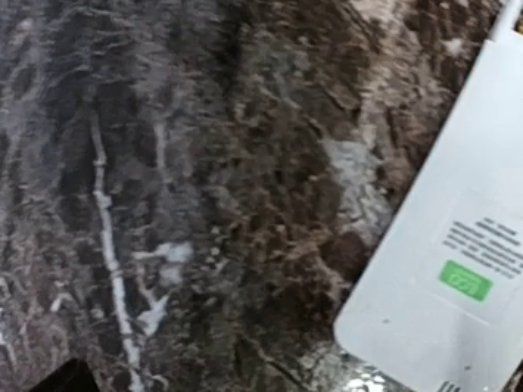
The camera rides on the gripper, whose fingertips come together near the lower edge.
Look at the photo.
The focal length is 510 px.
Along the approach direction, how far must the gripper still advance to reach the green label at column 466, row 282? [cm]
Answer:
4.0
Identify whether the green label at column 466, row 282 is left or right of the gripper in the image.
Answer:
right
